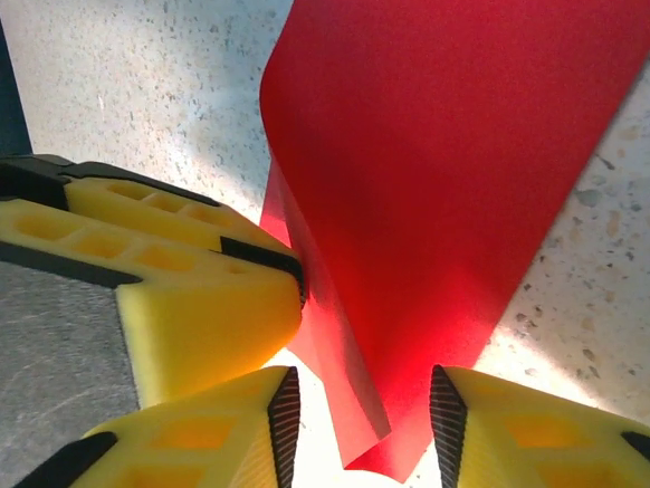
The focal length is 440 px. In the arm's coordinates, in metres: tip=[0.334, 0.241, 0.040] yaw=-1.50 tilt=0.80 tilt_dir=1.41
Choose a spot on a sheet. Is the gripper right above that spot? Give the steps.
Sheet: at (469, 120)
Where the gripper would land: (450, 331)
Gap right in the image ≈ 0.002 m
Gap up in the image ≈ 0.053 m
Image right, in the arm's axes = (cos(yaw), sin(yaw)) = (cos(-1.50), sin(-1.50)) = (0.071, -0.997)
Image up, in the arm's axes = (-sin(yaw), cos(yaw)) = (0.997, 0.071)
Move = gap right × image right + gap up × image up = 0.002 × (0.071, -0.997) + 0.053 × (0.997, 0.071) = (0.053, 0.002) m
Goal = tip + move = (0.334, 0.241) + (0.053, 0.002) = (0.387, 0.243) m
Distance to move = √(0.053² + 0.002²) = 0.053 m
Lined up (within 0.02 m)? 0.053 ≥ 0.02, so no
